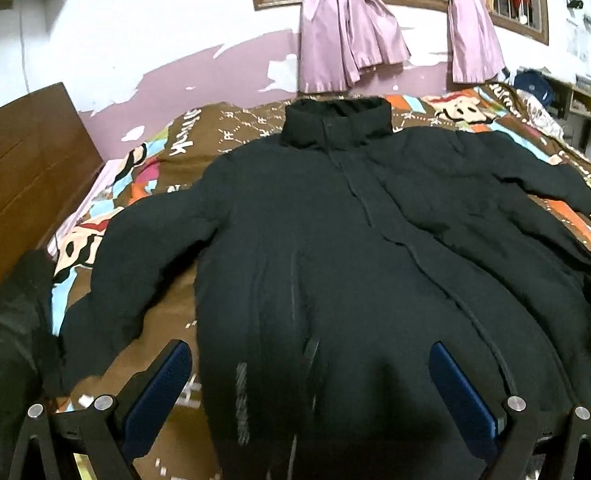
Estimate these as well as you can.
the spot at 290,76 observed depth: 42in
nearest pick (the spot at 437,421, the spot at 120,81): the spot at 437,421
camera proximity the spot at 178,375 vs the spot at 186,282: the spot at 178,375
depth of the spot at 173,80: 38in
